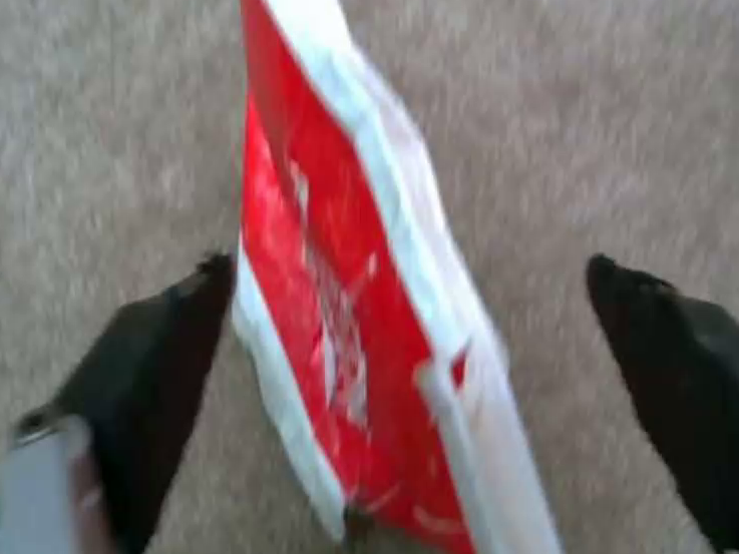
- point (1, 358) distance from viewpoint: 0.15 metres
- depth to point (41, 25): 0.18 metres
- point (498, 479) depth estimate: 0.08 metres
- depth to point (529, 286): 0.18 metres
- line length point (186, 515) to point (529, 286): 0.13 metres
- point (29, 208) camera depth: 0.17 metres
